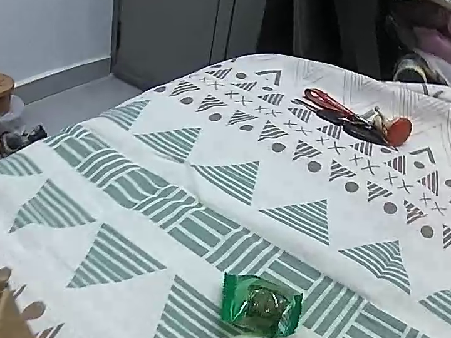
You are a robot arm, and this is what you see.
Q1. open gripper how much for the green-wrapped snack near (254, 305)? Answer in a sentence.
A1. Measured across, the green-wrapped snack near (254, 305) comes to 3.8 centimeters.

Q2. What is the longest dimension of the green-wrapped snack near (254, 305)? Answer in a sentence.
A2. In the real world, the longest dimension of the green-wrapped snack near (254, 305) is about 5.7 centimeters.

